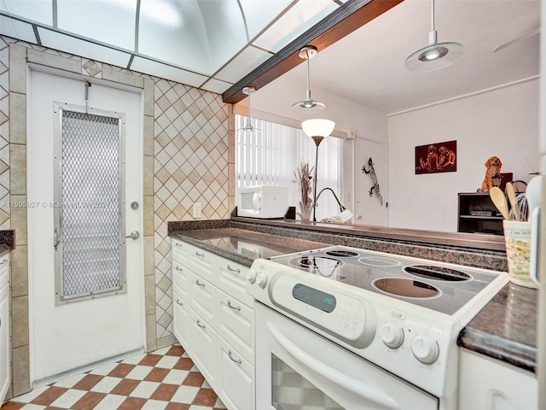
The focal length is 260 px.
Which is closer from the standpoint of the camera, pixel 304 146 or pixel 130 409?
pixel 130 409

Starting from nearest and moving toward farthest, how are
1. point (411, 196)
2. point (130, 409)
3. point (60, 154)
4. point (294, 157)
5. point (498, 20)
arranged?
point (130, 409), point (60, 154), point (498, 20), point (294, 157), point (411, 196)

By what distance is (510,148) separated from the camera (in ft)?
10.9

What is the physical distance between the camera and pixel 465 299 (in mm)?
694

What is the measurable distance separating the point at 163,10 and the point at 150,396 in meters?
2.50

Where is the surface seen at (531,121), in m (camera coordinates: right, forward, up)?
(3.15, 3.17, 1.01)

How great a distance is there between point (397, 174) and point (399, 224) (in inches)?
32.9

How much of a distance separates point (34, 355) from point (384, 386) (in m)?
2.16

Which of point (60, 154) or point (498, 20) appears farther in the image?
point (498, 20)

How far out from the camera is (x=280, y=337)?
37.5 inches

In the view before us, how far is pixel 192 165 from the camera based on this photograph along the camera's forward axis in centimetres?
229

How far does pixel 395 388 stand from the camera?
63cm

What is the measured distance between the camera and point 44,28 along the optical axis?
151 centimetres

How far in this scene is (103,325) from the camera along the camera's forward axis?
195 cm

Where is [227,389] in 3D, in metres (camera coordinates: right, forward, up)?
(-0.24, 1.38, -0.97)

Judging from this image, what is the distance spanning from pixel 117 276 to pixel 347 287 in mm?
1898

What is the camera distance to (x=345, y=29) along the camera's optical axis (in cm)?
147

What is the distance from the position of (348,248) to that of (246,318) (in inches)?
25.4

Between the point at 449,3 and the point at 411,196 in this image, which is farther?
the point at 411,196

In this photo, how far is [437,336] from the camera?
554 millimetres

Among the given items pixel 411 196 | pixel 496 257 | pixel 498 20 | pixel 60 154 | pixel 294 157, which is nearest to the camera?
pixel 496 257

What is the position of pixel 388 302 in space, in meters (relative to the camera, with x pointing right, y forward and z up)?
(0.29, 0.66, -0.25)

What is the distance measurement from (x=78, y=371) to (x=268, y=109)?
2742mm
